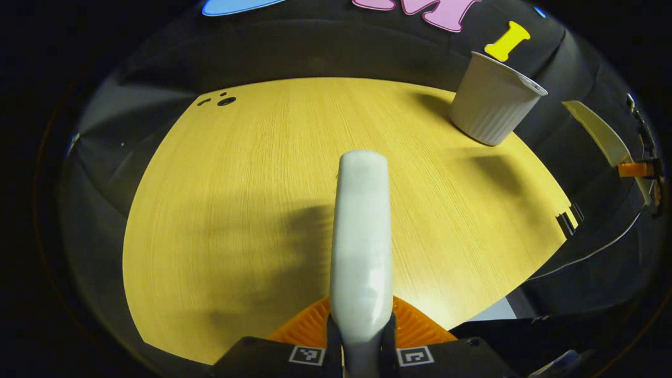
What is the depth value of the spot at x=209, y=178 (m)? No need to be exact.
0.26 m
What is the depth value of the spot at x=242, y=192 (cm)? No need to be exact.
25 cm
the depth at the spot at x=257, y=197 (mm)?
246 mm
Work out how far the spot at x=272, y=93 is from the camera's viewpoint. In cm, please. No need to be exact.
45 cm
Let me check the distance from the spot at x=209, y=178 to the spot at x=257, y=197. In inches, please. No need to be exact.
4 in
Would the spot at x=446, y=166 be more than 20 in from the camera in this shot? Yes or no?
no
